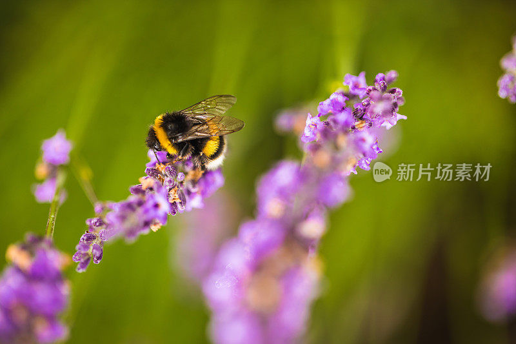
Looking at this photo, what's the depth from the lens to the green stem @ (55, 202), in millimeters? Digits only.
114
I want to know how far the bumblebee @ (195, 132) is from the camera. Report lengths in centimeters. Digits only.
12.2
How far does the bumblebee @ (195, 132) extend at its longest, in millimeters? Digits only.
19
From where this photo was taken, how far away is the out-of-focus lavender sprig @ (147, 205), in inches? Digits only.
4.1
